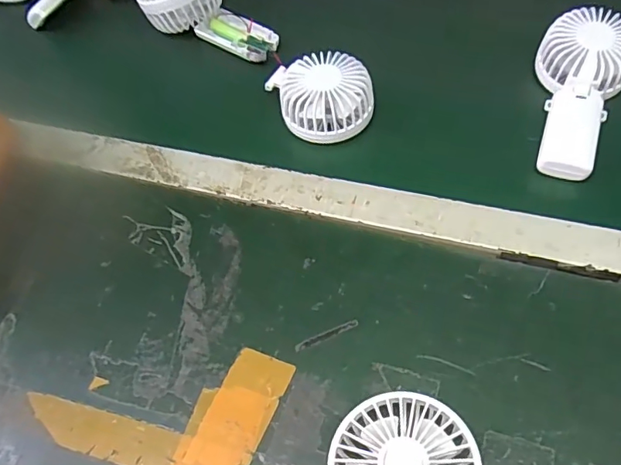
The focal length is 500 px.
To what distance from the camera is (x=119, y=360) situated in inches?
15.05

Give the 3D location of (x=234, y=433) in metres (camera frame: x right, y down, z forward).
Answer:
(-0.052, 0.140, 0.341)

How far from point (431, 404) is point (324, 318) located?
0.113m

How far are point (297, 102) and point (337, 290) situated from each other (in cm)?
18.4

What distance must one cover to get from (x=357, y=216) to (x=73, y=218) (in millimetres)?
250

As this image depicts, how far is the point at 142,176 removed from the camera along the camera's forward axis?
47.4cm

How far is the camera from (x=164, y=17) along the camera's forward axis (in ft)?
1.861

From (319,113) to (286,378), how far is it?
0.770 ft

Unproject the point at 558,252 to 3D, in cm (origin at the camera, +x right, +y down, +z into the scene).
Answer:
(19.8, 1.6, 38.3)

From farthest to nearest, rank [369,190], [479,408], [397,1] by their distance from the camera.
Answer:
1. [397,1]
2. [369,190]
3. [479,408]

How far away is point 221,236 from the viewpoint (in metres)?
0.436

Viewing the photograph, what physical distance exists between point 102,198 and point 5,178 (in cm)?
8.9

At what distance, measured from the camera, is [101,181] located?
0.474 meters

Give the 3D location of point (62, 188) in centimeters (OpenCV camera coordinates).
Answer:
(-22.4, -3.9, 46.9)

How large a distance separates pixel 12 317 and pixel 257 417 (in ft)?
0.721

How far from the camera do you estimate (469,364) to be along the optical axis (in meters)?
0.352

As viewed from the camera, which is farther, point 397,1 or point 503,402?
point 397,1

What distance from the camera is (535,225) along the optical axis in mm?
393

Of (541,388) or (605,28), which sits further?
(605,28)

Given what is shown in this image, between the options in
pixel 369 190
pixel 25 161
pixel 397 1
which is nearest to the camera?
pixel 369 190

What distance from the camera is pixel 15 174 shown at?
47.1cm

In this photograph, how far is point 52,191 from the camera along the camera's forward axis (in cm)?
46.7

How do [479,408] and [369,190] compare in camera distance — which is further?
[369,190]
